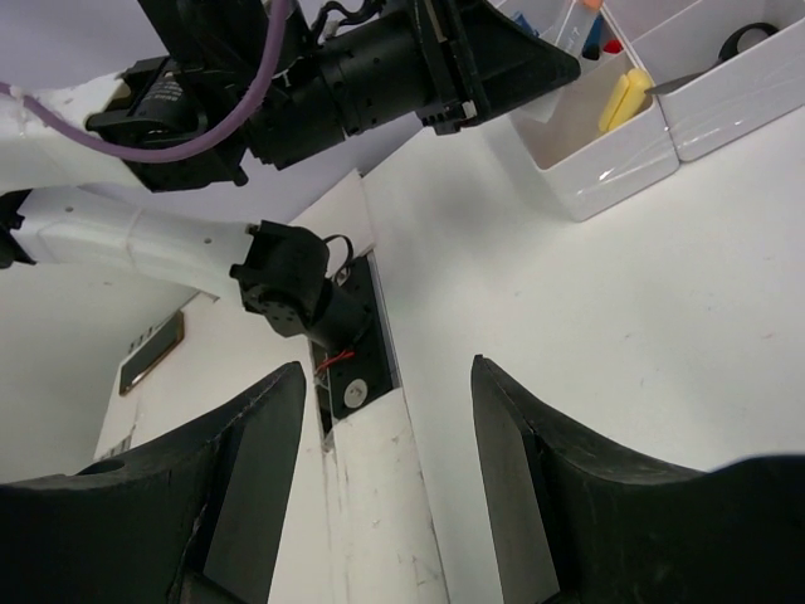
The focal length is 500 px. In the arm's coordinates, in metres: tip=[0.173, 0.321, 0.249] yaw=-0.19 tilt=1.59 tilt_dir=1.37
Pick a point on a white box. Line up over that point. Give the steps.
White box: pixel (677, 37)
Where the gripper would land: (622, 544)
Error right in the picture ≈ 0.156 m
Error up in the picture ≈ 0.289 m
Picture right, in the arm's axes = (cos(yaw), sin(yaw)) = (cos(-0.19), sin(-0.19)) = (0.982, -0.189)
Picture up, in the arm's axes = (-sin(yaw), cos(yaw)) = (0.189, 0.982)
Move = error right × picture right + error up × picture up = 0.156 × (0.982, -0.189) + 0.289 × (0.189, 0.982) = (0.208, 0.254) m
New position = tip + move = (0.173, 0.321) + (0.208, 0.254) = (0.381, 0.575) m
Length of the move = √(0.208² + 0.254²) = 0.328 m
Already lined up (within 0.02 m)? 0.328 ≥ 0.02, so no
